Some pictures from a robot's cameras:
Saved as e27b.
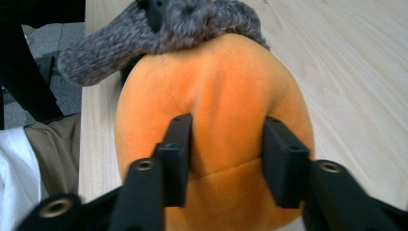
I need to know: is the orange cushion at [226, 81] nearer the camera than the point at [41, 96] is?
yes
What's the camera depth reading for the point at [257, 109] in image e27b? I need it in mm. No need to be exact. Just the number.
92
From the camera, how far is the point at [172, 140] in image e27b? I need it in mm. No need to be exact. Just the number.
75
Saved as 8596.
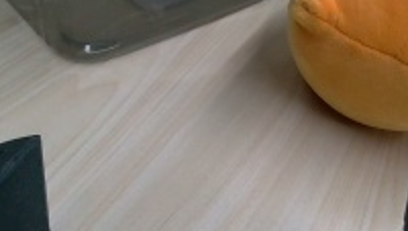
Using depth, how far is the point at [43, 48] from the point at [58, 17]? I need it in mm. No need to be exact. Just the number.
34
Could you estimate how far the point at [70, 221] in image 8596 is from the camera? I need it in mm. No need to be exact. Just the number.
190
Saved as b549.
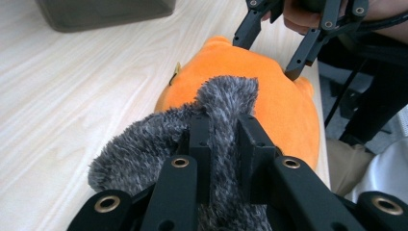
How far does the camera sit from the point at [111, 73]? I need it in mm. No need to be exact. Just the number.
257
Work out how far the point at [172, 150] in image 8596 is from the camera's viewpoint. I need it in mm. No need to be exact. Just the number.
228
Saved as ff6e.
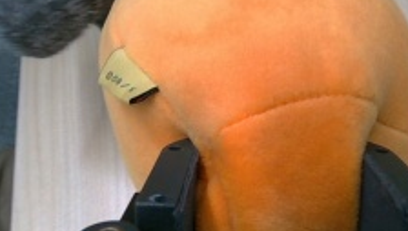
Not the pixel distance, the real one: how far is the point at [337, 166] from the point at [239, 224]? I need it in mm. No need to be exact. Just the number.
24
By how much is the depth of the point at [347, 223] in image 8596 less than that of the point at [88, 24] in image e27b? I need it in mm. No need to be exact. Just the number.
84
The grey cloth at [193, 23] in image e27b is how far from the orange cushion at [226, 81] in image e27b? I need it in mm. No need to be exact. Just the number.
43
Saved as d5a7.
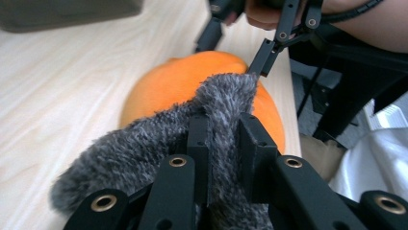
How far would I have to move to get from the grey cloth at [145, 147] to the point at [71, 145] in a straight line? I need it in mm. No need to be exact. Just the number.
129
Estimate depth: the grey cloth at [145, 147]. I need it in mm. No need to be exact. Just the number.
94
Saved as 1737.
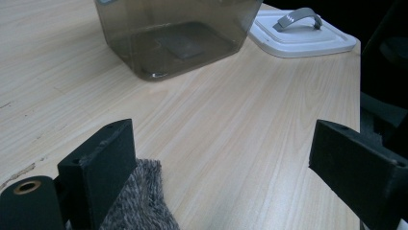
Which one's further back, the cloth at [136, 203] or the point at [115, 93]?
point at [115, 93]
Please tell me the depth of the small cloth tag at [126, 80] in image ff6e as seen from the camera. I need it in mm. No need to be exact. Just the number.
96
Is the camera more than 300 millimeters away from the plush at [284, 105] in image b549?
no
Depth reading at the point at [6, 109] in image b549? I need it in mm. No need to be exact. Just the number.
204
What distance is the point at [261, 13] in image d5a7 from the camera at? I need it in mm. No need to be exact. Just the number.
212
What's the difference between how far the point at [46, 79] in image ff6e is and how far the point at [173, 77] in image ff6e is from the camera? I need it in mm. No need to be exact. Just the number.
172
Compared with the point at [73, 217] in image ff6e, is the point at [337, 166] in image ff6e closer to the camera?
yes
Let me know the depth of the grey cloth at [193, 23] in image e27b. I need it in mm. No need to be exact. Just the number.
113
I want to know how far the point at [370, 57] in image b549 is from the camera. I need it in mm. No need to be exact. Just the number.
320
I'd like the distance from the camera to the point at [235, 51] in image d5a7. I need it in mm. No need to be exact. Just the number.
338
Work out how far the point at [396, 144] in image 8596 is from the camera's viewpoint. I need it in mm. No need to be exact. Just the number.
260
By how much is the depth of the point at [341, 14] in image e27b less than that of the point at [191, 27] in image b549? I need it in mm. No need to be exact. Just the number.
66
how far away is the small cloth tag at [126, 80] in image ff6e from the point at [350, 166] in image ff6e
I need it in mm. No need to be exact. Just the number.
55
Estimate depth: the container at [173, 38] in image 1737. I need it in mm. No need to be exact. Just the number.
237
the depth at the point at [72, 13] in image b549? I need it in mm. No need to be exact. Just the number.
276
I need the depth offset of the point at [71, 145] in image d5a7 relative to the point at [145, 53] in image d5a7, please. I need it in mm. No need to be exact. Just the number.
-104
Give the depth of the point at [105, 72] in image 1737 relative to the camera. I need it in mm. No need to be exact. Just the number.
267
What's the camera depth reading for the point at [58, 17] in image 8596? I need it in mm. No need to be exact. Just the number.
239
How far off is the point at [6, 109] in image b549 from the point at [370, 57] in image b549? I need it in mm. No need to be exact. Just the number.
474
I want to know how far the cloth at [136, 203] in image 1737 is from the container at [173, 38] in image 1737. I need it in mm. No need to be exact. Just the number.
176
